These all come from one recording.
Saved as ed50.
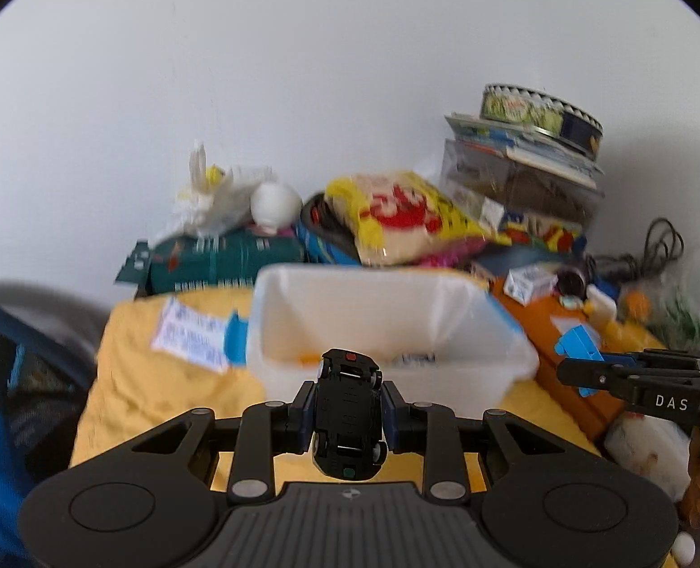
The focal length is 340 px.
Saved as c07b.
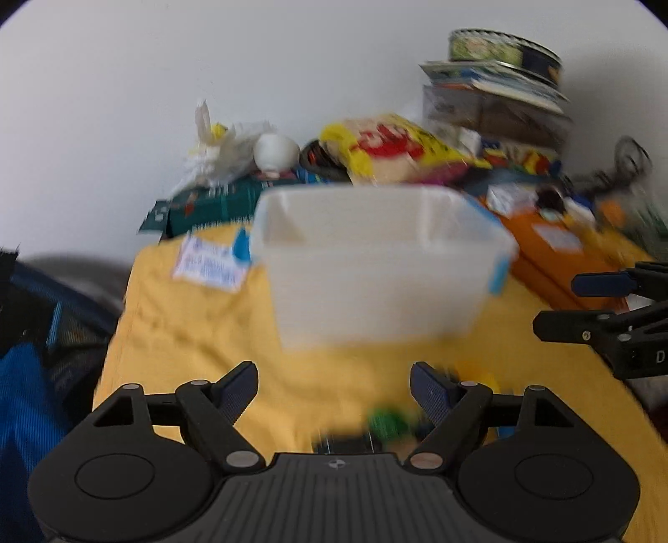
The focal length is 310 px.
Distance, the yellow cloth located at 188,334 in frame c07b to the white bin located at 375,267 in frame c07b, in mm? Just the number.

236

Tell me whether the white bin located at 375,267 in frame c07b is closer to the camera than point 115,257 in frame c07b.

yes

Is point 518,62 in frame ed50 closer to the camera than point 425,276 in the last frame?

no

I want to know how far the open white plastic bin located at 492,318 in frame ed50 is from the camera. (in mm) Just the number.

358

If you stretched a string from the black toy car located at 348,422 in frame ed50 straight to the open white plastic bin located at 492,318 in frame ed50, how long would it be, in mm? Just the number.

286

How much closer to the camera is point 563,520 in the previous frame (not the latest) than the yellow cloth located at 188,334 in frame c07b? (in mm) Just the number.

307

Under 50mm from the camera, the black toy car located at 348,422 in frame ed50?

no

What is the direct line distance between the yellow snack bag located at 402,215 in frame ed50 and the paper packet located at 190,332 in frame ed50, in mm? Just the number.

356

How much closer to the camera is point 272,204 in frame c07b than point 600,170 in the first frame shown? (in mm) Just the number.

113

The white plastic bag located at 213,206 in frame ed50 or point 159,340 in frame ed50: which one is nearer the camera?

point 159,340 in frame ed50

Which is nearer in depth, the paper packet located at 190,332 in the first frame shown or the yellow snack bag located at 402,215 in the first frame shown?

paper packet

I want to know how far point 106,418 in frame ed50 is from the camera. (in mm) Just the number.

278

